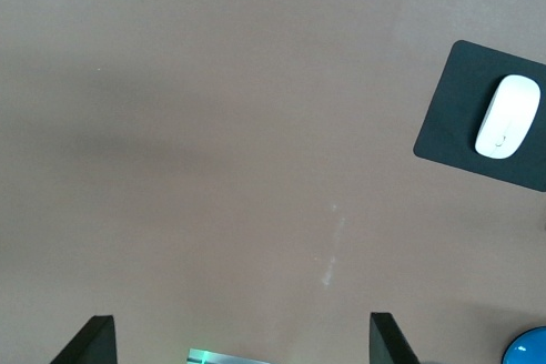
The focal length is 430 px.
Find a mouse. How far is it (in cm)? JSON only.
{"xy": [507, 115], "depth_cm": 54.5}
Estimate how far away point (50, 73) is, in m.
0.579
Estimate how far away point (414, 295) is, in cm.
66.3
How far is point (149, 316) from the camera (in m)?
0.692
